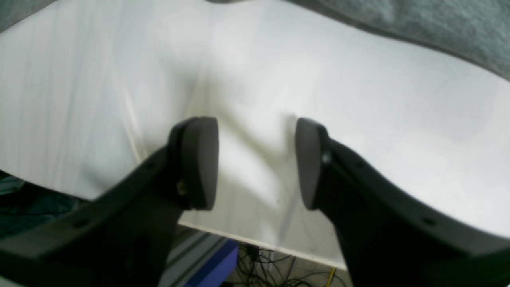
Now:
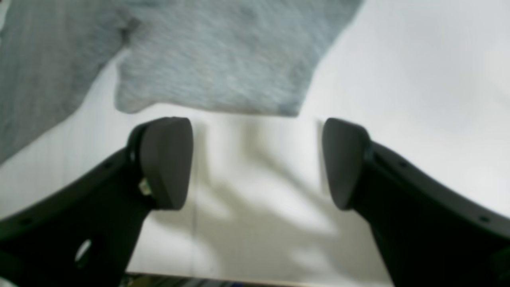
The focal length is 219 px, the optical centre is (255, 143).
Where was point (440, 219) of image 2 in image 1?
on the gripper
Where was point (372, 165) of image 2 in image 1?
on the gripper
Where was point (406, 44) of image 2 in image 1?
out of view
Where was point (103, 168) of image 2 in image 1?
on the gripper
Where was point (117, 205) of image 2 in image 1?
on the gripper
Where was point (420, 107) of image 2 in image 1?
out of view
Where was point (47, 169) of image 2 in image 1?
[22, 46]
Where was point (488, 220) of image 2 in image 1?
on the gripper
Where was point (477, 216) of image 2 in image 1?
on the gripper
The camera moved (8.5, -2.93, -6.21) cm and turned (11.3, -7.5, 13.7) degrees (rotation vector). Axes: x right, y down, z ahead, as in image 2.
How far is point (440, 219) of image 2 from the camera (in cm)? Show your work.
In image 1: it moves with the camera, so can't triangulate
Depth ≈ 5.1 cm
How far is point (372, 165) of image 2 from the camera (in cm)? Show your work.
In image 1: it moves with the camera, so can't triangulate
Depth ≈ 6.8 cm
